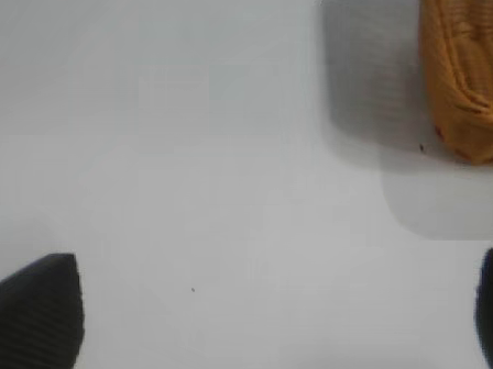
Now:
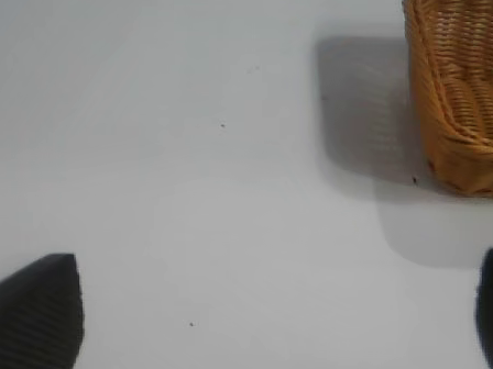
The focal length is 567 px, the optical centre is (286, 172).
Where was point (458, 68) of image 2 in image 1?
[470, 27]
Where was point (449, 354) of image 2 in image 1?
[452, 327]
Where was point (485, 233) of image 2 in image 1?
[491, 206]
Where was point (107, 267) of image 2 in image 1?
[102, 236]
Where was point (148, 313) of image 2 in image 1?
[145, 284]
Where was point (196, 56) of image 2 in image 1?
[194, 12]
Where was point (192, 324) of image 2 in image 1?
[190, 296]
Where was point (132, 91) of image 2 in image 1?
[127, 50]
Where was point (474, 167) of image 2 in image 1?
[485, 136]
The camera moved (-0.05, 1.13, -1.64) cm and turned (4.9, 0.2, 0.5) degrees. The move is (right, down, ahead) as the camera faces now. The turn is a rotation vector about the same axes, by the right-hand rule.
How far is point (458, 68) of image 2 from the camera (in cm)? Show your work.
Match in image 1: (470, 27)
Lens distortion: small
Without the rotation = (470, 27) rotated by (-4.9, -0.2, -0.5) degrees = (463, 76)
Parallax in y = 76 - 68 = 8 px, too small to triangulate
Estimated depth ≈ 53.3 cm
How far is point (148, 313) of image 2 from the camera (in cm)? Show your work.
Match in image 1: (145, 284)
Lens distortion: small
Without the rotation = (145, 284) rotated by (-4.9, -0.2, -0.5) degrees = (141, 337)
Parallax in y = 337 - 313 = 24 px
Pixels from centre = 337 - 172 = 165 px
Depth = (focal length · move down - pixels from centre · move ahead) / parallax = (567 · 1.13 - 165 · (-1.64)) / 24 = (640.71 - (-270.6)) / 24 = 911.31 / 24 = 38.0 cm
